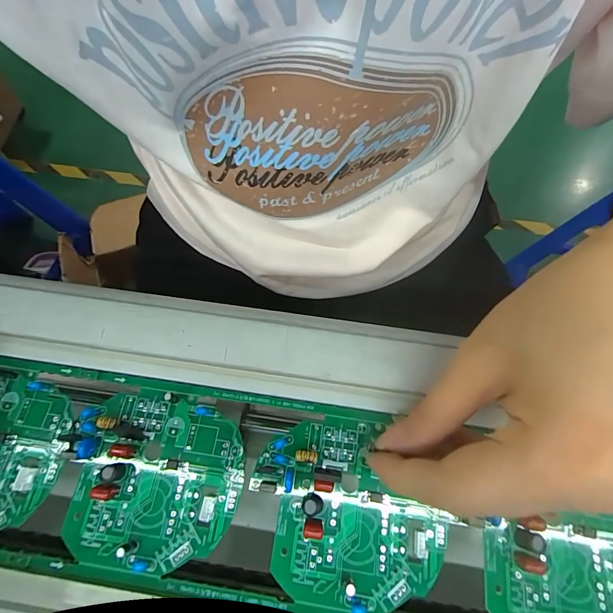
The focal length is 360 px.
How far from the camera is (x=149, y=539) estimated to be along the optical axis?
0.578ft

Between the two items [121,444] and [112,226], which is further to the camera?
[112,226]

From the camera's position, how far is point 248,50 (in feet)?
0.551

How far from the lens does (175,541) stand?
6.94 inches

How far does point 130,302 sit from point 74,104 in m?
1.432

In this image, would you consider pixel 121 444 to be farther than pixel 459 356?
Yes

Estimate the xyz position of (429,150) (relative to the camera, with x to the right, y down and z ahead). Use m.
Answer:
(0.077, -0.098, 0.222)

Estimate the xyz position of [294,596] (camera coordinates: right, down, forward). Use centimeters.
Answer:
(-0.6, 13.7, 16.8)

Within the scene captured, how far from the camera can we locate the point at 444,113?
8.00 inches

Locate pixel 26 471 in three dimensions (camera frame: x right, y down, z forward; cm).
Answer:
(-14.2, 8.4, 18.1)

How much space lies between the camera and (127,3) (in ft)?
0.501

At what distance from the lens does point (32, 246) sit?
3.946ft

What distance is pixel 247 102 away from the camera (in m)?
0.194

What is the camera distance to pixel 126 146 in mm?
1186

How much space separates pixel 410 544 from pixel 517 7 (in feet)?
0.833

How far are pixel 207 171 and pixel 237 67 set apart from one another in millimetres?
69

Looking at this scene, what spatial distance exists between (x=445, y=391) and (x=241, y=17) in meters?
0.181

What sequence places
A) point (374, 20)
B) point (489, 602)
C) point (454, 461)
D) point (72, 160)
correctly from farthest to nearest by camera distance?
point (72, 160) → point (489, 602) → point (374, 20) → point (454, 461)

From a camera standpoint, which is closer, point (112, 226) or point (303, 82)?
point (303, 82)

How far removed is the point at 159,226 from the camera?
440 mm

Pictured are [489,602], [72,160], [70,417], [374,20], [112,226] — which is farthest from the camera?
[112,226]

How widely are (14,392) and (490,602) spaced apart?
26.8 centimetres

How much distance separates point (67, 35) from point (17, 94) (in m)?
1.417
